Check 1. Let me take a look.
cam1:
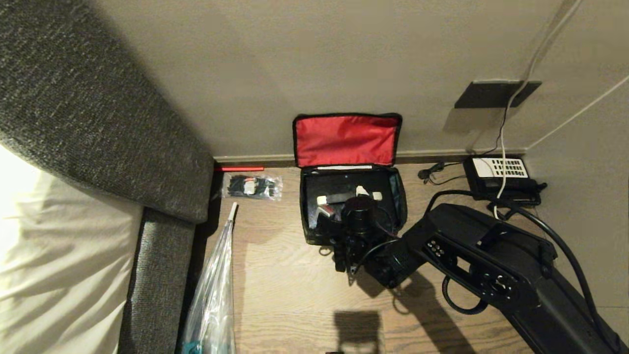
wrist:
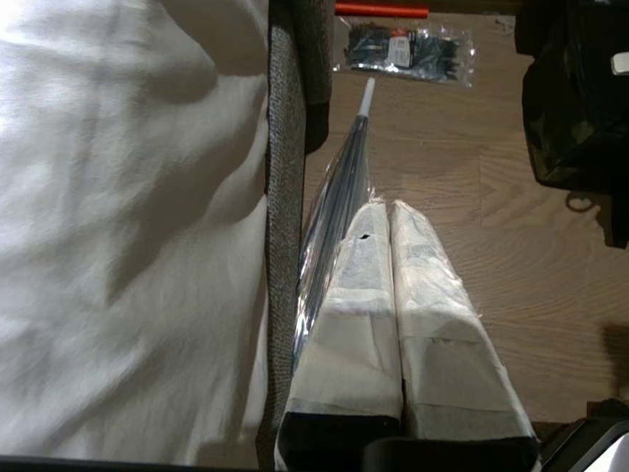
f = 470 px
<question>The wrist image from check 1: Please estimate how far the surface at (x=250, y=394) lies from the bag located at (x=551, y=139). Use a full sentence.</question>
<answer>The actual distance between the surface at (x=250, y=394) and the bag located at (x=551, y=139) is close to 0.537 metres.</answer>
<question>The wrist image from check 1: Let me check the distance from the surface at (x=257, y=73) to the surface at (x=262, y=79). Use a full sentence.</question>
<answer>The surface at (x=257, y=73) and the surface at (x=262, y=79) sit about 0.013 metres from each other.</answer>
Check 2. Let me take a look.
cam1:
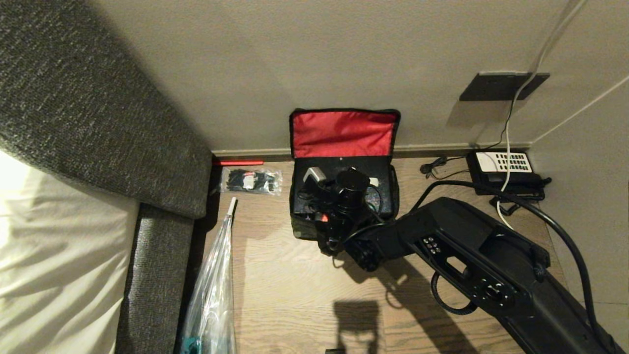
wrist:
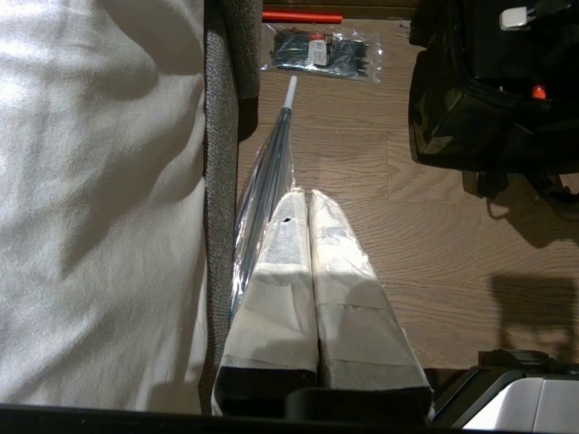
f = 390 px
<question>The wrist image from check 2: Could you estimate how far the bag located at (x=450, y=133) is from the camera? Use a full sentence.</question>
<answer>The picture puts the bag located at (x=450, y=133) at a depth of 0.608 metres.</answer>
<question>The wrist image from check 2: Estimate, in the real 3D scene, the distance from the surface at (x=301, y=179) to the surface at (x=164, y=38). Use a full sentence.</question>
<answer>The distance from the surface at (x=301, y=179) to the surface at (x=164, y=38) is 0.455 metres.</answer>
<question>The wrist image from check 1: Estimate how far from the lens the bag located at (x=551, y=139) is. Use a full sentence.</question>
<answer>Along the camera's viewing axis, the bag located at (x=551, y=139) is 0.612 metres out.</answer>
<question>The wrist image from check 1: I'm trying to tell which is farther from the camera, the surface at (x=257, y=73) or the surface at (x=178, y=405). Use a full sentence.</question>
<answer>Between the surface at (x=257, y=73) and the surface at (x=178, y=405), the more distant from the lens is the surface at (x=257, y=73).</answer>
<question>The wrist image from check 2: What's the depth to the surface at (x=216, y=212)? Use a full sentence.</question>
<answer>The scene depth at the surface at (x=216, y=212) is 0.370 metres.</answer>
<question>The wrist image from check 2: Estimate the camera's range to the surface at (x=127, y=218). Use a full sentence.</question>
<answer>From the lens, the surface at (x=127, y=218) is about 0.187 metres away.</answer>
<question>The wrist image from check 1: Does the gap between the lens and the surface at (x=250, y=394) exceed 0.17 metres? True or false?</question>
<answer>true</answer>
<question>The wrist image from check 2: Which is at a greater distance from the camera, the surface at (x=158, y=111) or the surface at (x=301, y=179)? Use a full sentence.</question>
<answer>Of the pair the surface at (x=158, y=111) and the surface at (x=301, y=179), the one farther out is the surface at (x=301, y=179).</answer>
